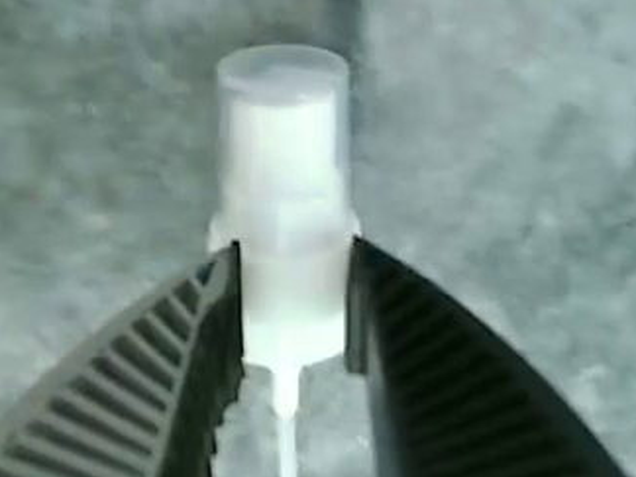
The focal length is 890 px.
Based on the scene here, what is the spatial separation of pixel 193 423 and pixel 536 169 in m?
0.066

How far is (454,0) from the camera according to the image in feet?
0.398

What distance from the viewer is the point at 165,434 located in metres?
0.095

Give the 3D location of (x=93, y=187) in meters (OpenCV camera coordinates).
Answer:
(-0.034, -0.008, 0.137)

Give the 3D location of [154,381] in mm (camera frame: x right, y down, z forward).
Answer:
(-18, 16, 102)

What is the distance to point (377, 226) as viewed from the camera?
0.461 feet

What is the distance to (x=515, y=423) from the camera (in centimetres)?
9.6

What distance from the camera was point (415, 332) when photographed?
4.39 inches

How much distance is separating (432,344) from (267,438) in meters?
0.059

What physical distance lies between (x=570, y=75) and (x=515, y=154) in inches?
0.56

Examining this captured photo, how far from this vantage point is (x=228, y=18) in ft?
0.404

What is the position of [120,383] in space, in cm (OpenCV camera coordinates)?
(-2.2, 1.6, 10.2)

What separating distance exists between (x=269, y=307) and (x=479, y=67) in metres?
0.046

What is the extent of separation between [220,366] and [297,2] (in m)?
0.050

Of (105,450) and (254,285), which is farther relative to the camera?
(254,285)

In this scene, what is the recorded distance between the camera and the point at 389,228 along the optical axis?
14.1 centimetres

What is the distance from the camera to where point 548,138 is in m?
0.134

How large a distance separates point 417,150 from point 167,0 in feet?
0.139

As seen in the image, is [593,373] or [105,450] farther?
[593,373]

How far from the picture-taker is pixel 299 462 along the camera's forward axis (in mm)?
161

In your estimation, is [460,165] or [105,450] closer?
[105,450]
